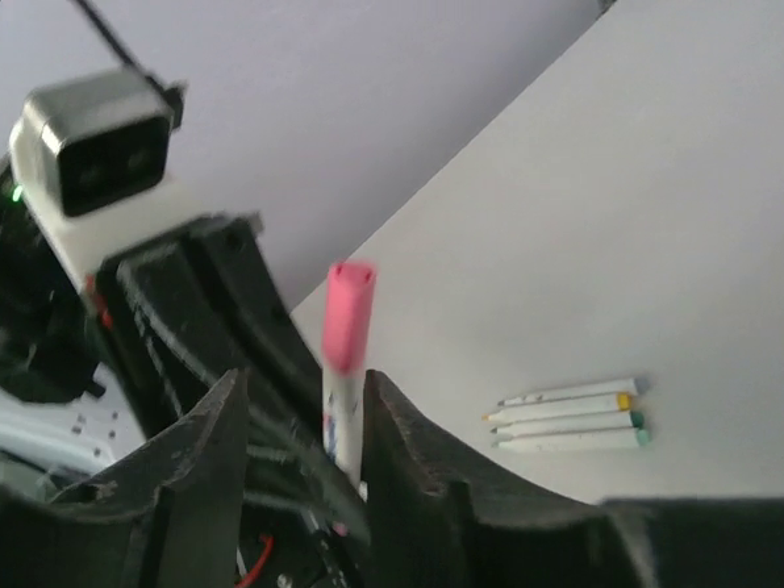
- With the photo rotated by one half turn, is the pink cap @ (351,275) to the right or left of the white pen @ (612,401)?
- right
- If someone meant to list the white pen @ (612,401) and the pink cap @ (351,275) from left to right but mistakenly went right to left, which would they name first, the white pen @ (612,401) or the pink cap @ (351,275)?
- the white pen
- Which has less clearance from the photo's top edge, the pink cap @ (351,275) or the white pen @ (612,401)?
- the pink cap
- Ranking the objects by how close they appear to the image's bottom edge, closest first, does the pink cap @ (351,275) rank above the white pen @ (612,401)?
- no
- After exchanging the positions of the pink cap @ (351,275) and the white pen @ (612,401), would the camera see the white pen @ (612,401) as the nearer of the two?
- yes
